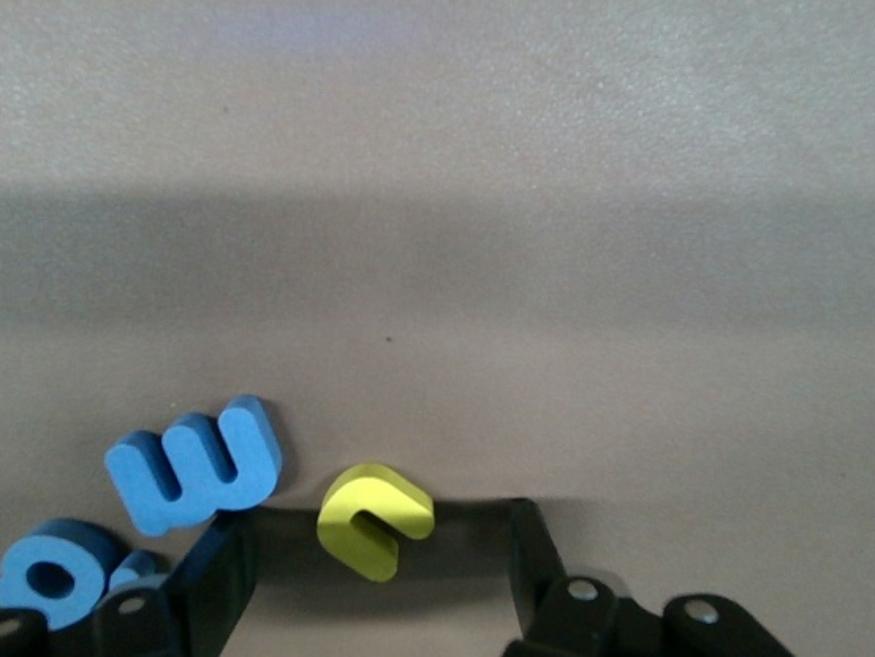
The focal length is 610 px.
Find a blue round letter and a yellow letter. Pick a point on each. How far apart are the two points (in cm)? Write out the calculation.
Blue round letter: pixel (62, 569), depth ≈ 15.0 cm
Yellow letter: pixel (374, 518), depth ≈ 15.0 cm
Gap in the image plane ≈ 7.8 cm
Depth gap = 15.0 − 15.0 = 0.0 cm
Distance = √(gap in the image plane² + depth gap²) = √(7.8² + 0.0²) = 7.8 cm
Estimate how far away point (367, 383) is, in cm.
14.4
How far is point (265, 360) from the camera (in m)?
0.142
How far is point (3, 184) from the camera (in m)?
0.132
